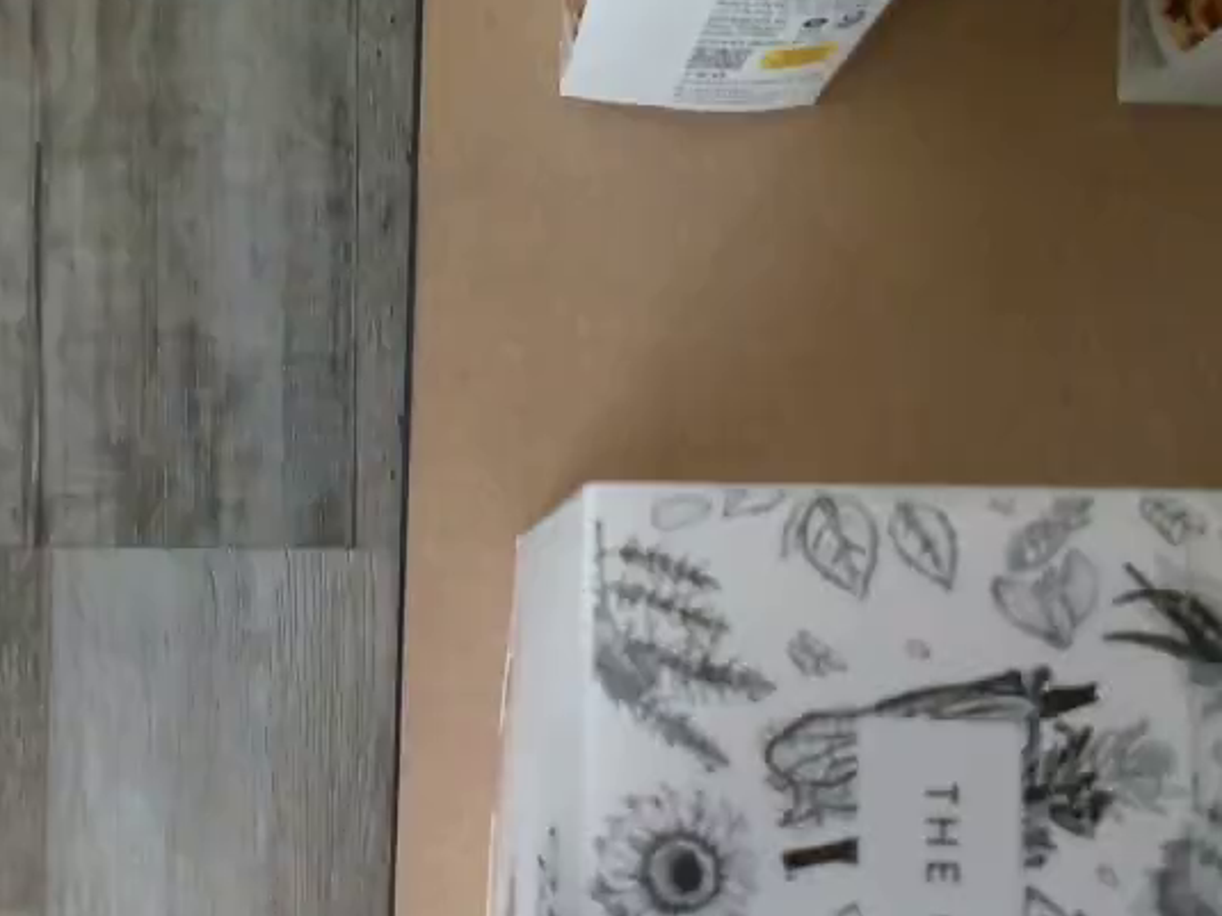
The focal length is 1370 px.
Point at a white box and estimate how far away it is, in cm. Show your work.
Location: (727, 30)
Edge pixels: (563, 30), (866, 30)
Size in pixels = 866 - 563 = 303 px
True size: about 6.0 cm
Distance = focal length * true size / size in pixels = 1370 * 6.0 / 303 = 27.1 cm
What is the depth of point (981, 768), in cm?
12.4
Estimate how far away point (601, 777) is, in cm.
12.7
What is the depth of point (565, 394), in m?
0.31
